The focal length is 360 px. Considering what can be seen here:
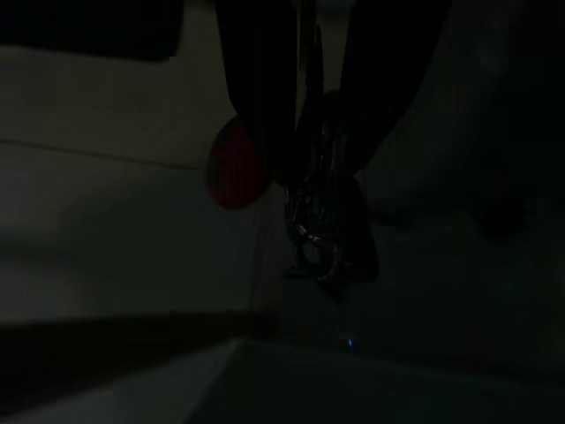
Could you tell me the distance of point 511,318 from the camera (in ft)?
0.307

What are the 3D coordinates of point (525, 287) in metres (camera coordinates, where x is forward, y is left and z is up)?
(0.094, -0.064, -0.021)

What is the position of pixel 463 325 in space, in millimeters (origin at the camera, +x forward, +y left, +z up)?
(97, -49, -32)

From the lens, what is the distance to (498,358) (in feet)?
0.310

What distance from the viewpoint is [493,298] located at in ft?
0.315

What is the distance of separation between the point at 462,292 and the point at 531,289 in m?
0.016

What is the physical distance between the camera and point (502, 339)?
0.094 meters

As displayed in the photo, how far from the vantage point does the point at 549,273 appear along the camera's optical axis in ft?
0.304

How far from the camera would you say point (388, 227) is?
0.377ft

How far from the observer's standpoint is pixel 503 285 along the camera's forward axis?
0.314 ft

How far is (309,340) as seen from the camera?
0.102m

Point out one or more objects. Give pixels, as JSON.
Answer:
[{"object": "red fob", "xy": [230, 173]}]
